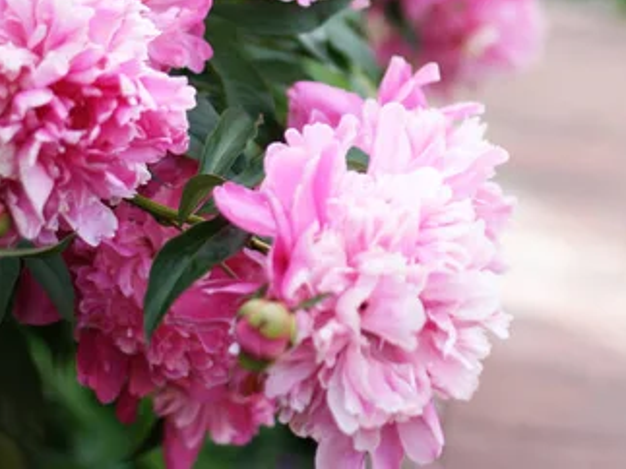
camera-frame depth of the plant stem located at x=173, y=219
In camera coordinates, the plant stem located at x=173, y=219 has a depth of 1213 millimetres.
